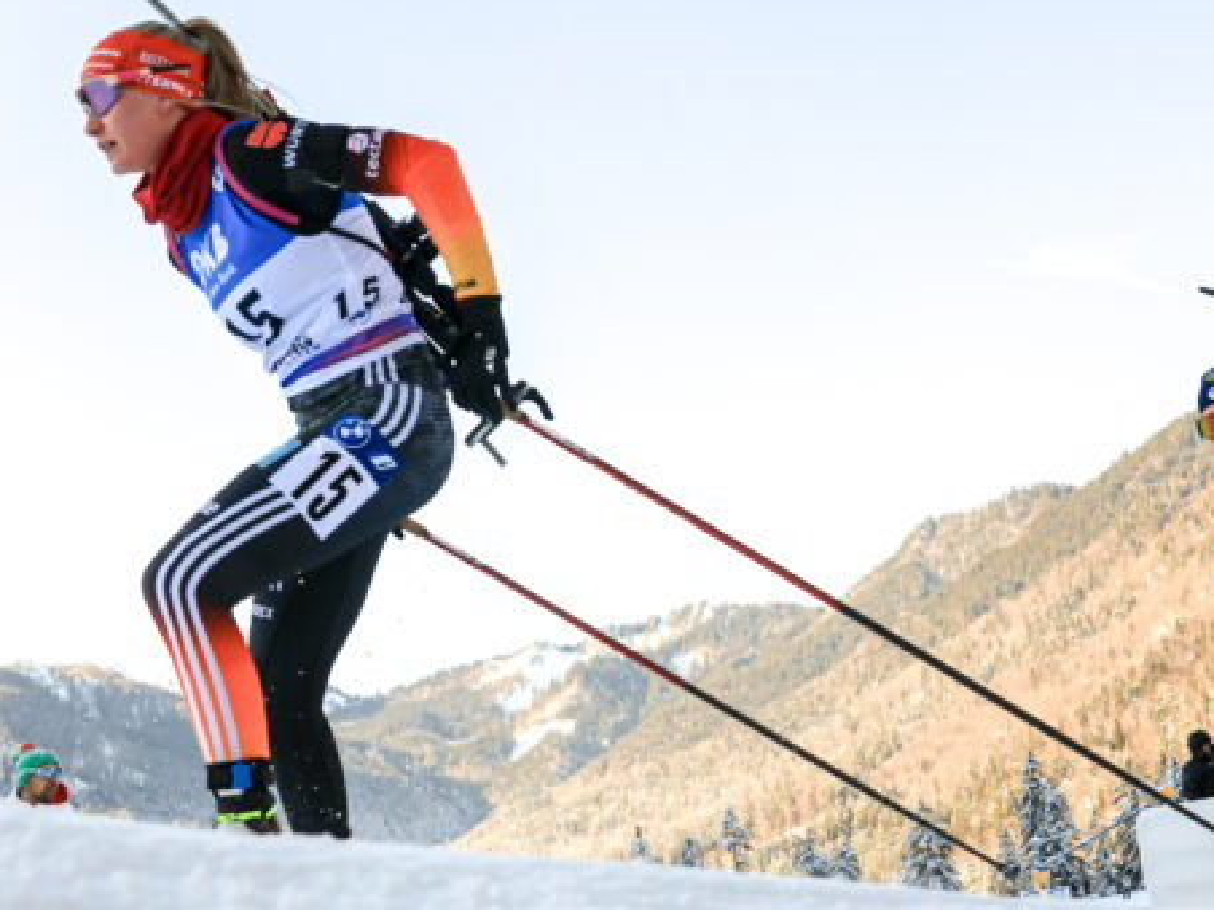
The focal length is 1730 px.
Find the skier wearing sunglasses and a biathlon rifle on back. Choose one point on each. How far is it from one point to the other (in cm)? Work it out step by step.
Skier wearing sunglasses: pixel (331, 382), depth ≈ 251.7 cm
Biathlon rifle on back: pixel (393, 232), depth ≈ 276.1 cm
Gap in the image plane ≈ 27.1 cm
Depth gap = 276.1 − 251.7 = 24.4 cm
Distance = √(gap in the image plane² + depth gap²) = √(27.1² + 24.4²) = 36.5 cm
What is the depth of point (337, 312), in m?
2.526
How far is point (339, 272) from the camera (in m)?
2.526
